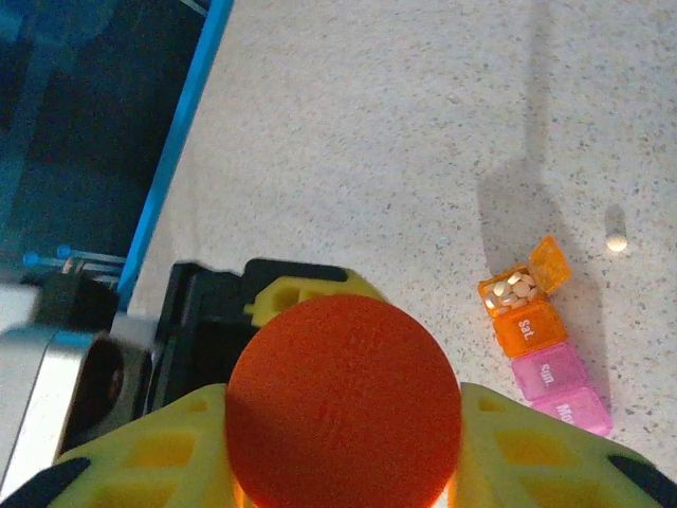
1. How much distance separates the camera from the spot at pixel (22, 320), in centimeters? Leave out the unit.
10.6
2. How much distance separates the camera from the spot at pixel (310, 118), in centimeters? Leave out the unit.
46.6
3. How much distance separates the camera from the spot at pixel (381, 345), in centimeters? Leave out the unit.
7.9
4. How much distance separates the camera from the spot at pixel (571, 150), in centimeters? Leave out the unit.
29.4
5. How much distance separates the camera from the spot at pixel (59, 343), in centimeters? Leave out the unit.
9.5
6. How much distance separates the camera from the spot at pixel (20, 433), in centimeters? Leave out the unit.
8.8
